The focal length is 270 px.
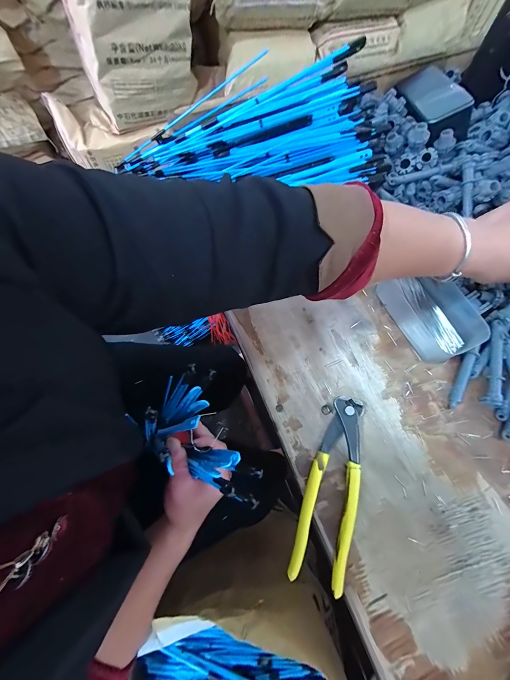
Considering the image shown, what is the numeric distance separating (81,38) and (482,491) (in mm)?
1651

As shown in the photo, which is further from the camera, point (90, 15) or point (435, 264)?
point (90, 15)

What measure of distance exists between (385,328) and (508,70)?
393 millimetres

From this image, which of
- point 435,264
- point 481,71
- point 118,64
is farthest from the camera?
point 118,64

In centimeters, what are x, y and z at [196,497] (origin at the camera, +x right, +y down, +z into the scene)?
(-6.4, 17.1, 29.4)

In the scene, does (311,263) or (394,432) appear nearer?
(311,263)

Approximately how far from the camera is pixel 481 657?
22.0 cm

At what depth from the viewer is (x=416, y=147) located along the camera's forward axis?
35.3cm

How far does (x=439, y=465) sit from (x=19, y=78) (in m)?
1.946

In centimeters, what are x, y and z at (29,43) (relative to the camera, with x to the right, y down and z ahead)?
(-99.0, -130.2, 119.3)

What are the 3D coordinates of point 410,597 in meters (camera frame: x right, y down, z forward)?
(0.135, 0.222, 0.235)

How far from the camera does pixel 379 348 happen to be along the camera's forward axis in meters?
0.316

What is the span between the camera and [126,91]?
3.493ft

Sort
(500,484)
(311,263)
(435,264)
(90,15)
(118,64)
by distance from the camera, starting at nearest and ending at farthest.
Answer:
(311,263)
(435,264)
(500,484)
(90,15)
(118,64)

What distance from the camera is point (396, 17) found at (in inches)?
48.25

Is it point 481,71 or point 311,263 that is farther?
point 481,71

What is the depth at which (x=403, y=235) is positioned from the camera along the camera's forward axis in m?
0.228

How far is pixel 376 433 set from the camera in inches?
11.13

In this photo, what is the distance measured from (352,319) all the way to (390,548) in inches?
9.10

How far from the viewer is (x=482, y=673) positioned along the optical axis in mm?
216

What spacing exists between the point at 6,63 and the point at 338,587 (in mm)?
1859

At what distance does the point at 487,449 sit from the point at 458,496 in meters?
0.058

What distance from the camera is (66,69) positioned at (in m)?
1.264
